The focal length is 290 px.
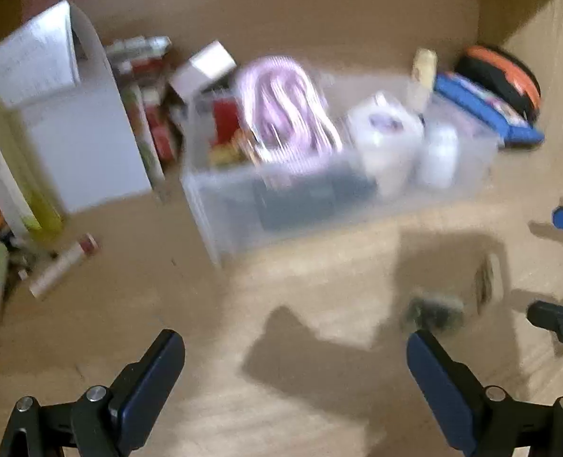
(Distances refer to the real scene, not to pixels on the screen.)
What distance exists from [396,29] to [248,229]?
389 millimetres

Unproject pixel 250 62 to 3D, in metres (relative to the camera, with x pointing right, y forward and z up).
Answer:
(-0.043, 0.343, 0.223)

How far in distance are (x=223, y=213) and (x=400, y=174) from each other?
0.407 ft

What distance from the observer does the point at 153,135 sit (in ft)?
0.907

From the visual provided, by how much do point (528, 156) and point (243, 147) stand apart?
0.414 meters

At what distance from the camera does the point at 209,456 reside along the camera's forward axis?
11.4cm

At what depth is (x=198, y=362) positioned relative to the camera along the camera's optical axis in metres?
0.156

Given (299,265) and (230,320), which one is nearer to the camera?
(230,320)

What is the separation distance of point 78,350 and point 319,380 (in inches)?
6.69

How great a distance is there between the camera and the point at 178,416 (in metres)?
0.131

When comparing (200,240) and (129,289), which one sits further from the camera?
(200,240)

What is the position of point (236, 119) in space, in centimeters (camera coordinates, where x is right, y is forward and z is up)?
(-3.2, 19.5, 7.7)

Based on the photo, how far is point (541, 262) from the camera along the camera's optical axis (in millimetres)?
181

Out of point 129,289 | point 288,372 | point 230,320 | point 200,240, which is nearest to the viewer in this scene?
point 288,372

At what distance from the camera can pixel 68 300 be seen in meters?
0.192

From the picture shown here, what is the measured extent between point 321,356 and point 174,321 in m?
0.097

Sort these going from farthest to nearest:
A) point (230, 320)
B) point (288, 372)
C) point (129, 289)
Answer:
point (129, 289) > point (230, 320) > point (288, 372)

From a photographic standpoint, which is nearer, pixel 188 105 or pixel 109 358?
pixel 109 358

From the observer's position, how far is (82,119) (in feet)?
0.705

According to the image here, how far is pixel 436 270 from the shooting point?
0.189 m

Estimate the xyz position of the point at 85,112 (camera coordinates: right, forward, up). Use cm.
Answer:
(-18.2, 21.1, 11.1)

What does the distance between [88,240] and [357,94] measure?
312mm

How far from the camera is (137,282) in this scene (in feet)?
0.662
